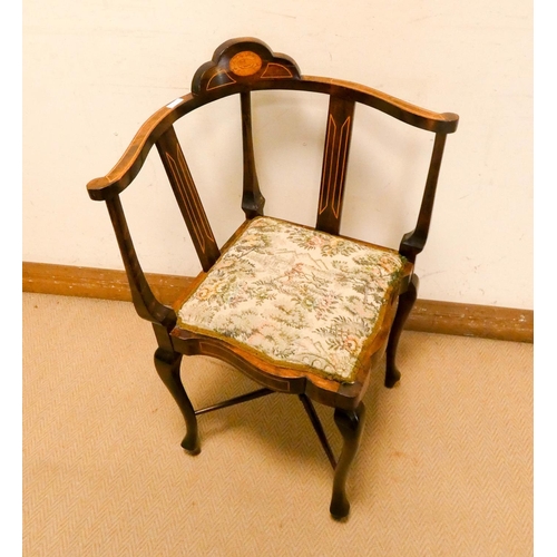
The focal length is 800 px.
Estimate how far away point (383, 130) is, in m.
1.664
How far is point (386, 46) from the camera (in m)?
1.555
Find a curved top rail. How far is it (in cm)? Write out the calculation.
Location: (241, 78)
Edges: (87, 185), (455, 115)
Apparent size = √((455 - 87)² + (185 - 115)²) = 375 px
Actual size ≈ 69.3 cm
Depth = focal length · actual size / apparent size = 800 · 69.3 / 375 = 147.8 cm
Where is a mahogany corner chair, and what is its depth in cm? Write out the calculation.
Location: (277, 262)
Edges: (234, 41), (334, 516)
Apparent size = √((334 - 234)² + (516 - 41)²) = 485 px
Actual size ≈ 90.0 cm
Depth = focal length · actual size / apparent size = 800 · 90.0 / 485 = 148.5 cm
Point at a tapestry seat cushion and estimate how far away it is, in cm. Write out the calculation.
Location: (295, 297)
Edges: (191, 295), (389, 297)
Apparent size = √((389 - 191)² + (297 - 295)²) = 198 px
Actual size ≈ 36.7 cm
Depth = focal length · actual size / apparent size = 800 · 36.7 / 198 = 148.3 cm
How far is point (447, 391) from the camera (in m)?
1.853
